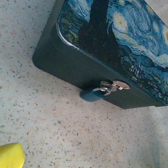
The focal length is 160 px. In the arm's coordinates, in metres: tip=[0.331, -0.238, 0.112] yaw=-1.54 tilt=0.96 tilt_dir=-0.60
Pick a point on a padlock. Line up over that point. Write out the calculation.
Padlock: pixel (95, 93)
Going straight down, the gripper lands at: (40, 144)
Gap right in the picture ≈ 0.053 m
Gap up in the picture ≈ 0.060 m
Picture right, in the arm's axes = (cos(yaw), sin(yaw)) = (cos(-1.54), sin(-1.54)) = (0.031, -1.000)
Picture up, in the arm's axes = (-sin(yaw), cos(yaw)) = (1.000, 0.031)
Move = gap right · picture right + gap up · picture up = 0.053 · (0.031, -1.000) + 0.060 · (1.000, 0.031) = (0.062, -0.051) m
Target = tip + move = (0.331, -0.238) + (0.062, -0.051) = (0.393, -0.289) m
Distance to move = √(0.062² + (-0.051)²) = 0.080 m
Lined up before moving (within 0.02 m)? 0.080 ≥ 0.02, so no
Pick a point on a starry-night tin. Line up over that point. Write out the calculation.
Starry-night tin: pixel (117, 36)
Going straight down, the gripper lands at: (40, 144)
Gap right in the picture ≈ 0.042 m
Gap up in the picture ≈ 0.109 m
Picture right, in the arm's axes = (cos(yaw), sin(yaw)) = (cos(-1.54), sin(-1.54)) = (0.031, -1.000)
Picture up, in the arm's axes = (-sin(yaw), cos(yaw)) = (1.000, 0.031)
Move = gap right · picture right + gap up · picture up = 0.042 · (0.031, -1.000) + 0.109 · (1.000, 0.031) = (0.110, -0.039) m
Target = tip + move = (0.331, -0.238) + (0.110, -0.039) = (0.441, -0.277) m
Distance to move = √(0.110² + (-0.039)²) = 0.117 m
Lined up before moving (within 0.02 m)? 0.117 ≥ 0.02, so no
